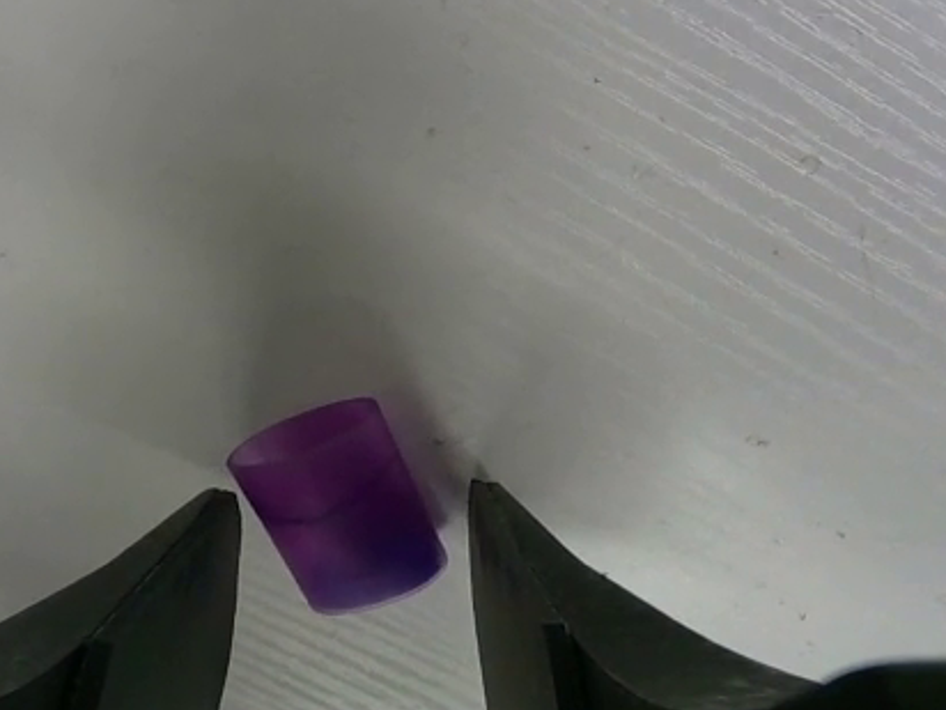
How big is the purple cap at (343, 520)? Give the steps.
Real size ≈ 3.4 cm
Edge pixels: (294, 417), (382, 602)
Size in the image = √((382 - 294)² + (602 - 417)²) = 205 px
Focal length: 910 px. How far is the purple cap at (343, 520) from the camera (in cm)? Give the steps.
Depth = focal length × real size / size in the image = 910 × 3.4 / 205 = 15.1 cm
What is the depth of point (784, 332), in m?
0.129
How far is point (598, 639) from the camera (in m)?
0.084
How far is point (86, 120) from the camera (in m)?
0.136
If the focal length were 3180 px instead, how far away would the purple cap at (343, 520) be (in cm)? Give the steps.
Depth = focal length × real size / size in the image = 3180 × 3.4 / 205 = 52.7 cm
